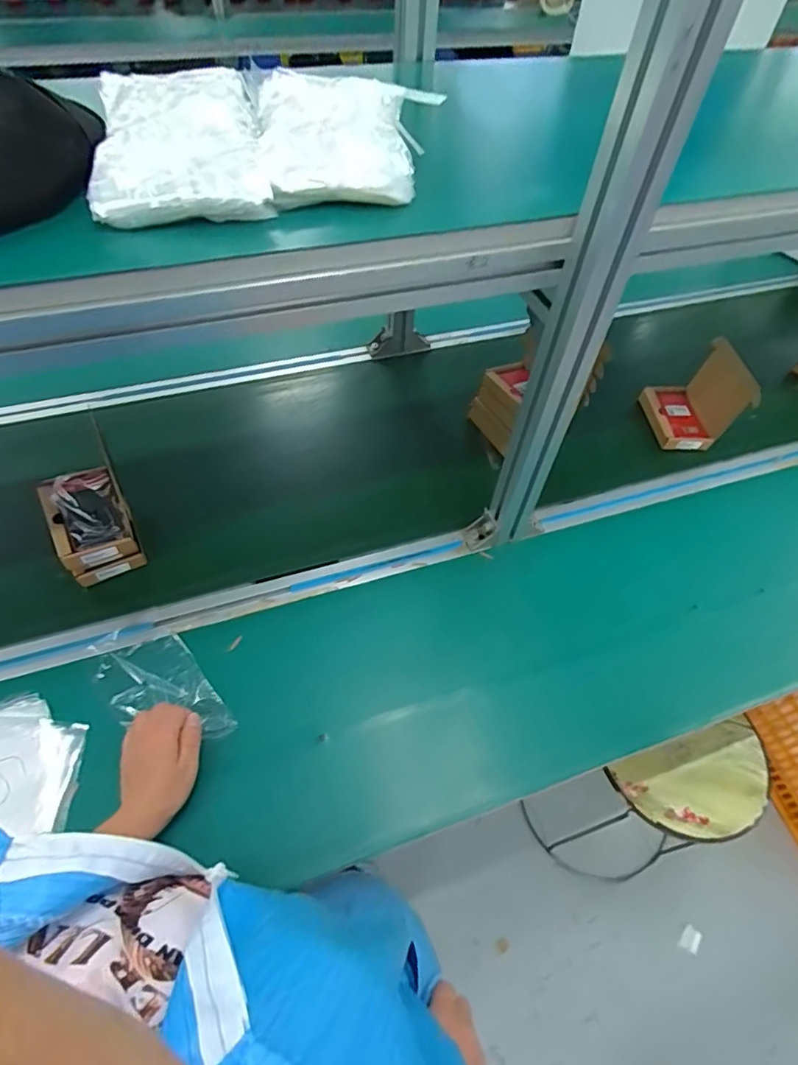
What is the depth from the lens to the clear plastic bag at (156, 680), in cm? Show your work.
Opposite edges: (100, 656), (236, 727)
Actual span parallel to the image plane ≈ 17.6 cm
Span in pixels = √((236 − 100)² + (727 − 656)²) = 153 px
Focal length ≈ 530 px
Depth = focal length × actual span / span in pixels = 530 × 17.6 / 153 = 61.0 cm
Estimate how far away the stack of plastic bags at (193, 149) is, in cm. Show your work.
Opposite edges: (87, 191), (272, 193)
Actual span parallel to the image plane ≈ 14.2 cm
Span in pixels = √((272 − 87)² + (193 − 191)²) = 185 px
Depth = focal length × actual span / span in pixels = 530 × 14.2 / 185 = 40.7 cm
